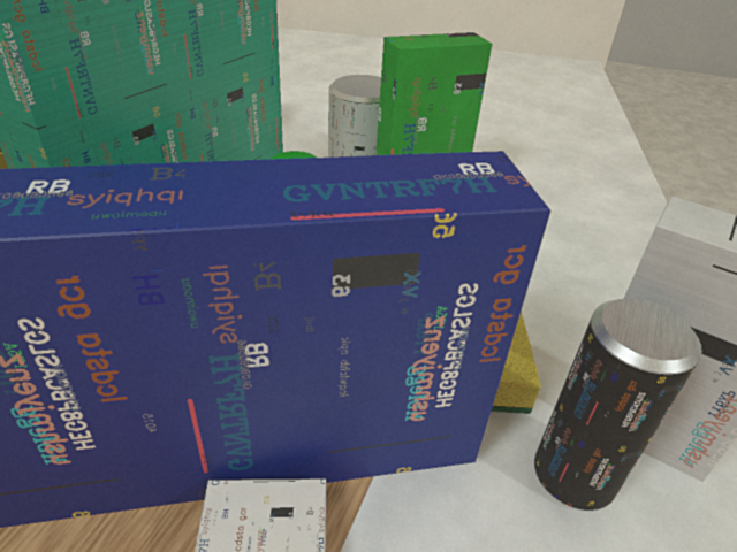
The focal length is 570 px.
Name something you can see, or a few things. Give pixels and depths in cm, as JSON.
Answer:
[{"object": "can", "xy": [614, 400], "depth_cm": 28.6}, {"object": "box", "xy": [431, 92], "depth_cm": 51.7}]

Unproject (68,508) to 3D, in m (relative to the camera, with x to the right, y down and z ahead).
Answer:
(-0.171, 0.133, 0.321)

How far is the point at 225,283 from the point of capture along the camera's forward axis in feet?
0.793

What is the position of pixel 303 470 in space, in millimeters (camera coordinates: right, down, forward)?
(-39, 118, 341)

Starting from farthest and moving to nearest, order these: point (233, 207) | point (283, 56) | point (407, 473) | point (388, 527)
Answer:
point (283, 56), point (407, 473), point (388, 527), point (233, 207)

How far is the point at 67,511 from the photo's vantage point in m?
0.323

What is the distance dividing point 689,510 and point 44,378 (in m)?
0.375

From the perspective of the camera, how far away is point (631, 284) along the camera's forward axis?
1.075 feet

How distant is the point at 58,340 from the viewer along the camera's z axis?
9.63 inches

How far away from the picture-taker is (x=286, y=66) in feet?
3.105

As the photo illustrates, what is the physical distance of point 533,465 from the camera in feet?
1.224

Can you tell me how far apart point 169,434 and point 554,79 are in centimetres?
89.3

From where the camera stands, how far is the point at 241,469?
32.8cm

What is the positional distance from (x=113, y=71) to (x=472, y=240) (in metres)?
0.244

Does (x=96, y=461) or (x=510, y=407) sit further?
(x=510, y=407)

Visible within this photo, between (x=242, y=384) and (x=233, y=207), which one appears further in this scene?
(x=242, y=384)

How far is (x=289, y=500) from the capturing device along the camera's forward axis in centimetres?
31.5

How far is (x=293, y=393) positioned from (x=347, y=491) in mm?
95
